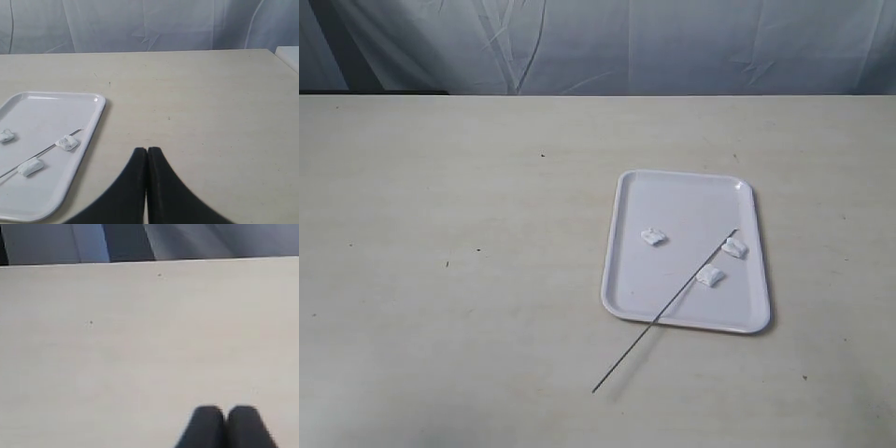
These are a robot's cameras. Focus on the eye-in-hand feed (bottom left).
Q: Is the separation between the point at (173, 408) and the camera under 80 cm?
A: yes
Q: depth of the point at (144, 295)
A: 63.7 cm
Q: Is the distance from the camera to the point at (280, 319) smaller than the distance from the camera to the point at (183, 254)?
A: yes
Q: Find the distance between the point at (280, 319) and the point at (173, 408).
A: 16.3 cm
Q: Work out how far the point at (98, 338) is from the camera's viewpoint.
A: 56.7 cm
